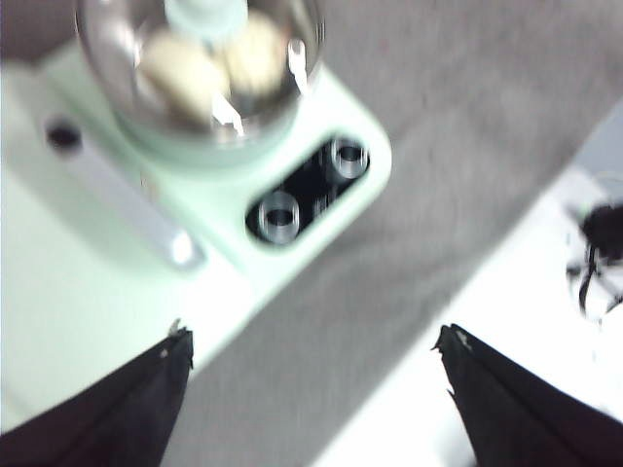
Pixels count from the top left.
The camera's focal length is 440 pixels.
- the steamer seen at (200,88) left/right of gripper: left
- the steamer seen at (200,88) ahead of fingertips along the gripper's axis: 0.203 meters
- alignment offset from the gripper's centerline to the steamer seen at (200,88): left by 0.080 meters and up by 0.059 meters
